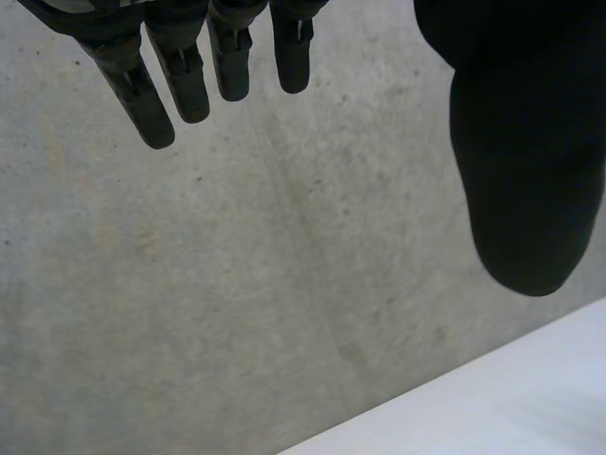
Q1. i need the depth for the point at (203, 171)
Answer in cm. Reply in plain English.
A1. From the viewpoint of this photo, the point at (203, 171) is 66.8 centimetres away.

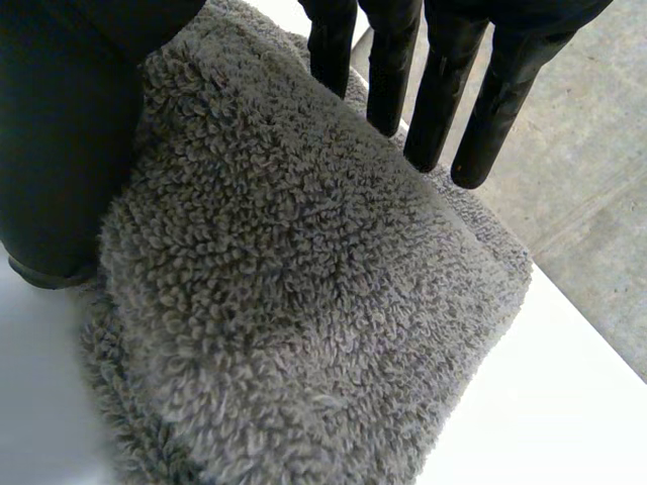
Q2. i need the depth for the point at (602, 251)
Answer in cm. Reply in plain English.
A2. From the viewpoint of this photo, the point at (602, 251) is 57.3 centimetres away.

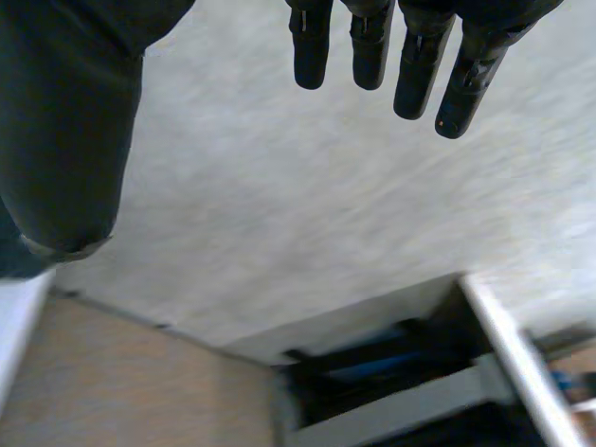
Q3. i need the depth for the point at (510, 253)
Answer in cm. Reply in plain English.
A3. From the viewpoint of this photo, the point at (510, 253) is 103.8 centimetres away.

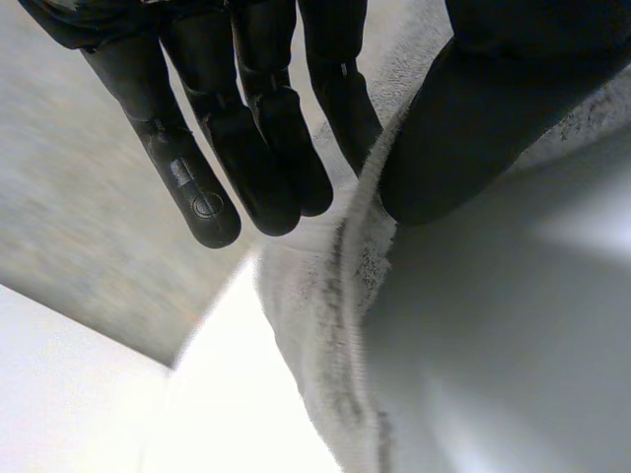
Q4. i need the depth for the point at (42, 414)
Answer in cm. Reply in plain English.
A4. From the viewpoint of this photo, the point at (42, 414) is 39.5 centimetres away.

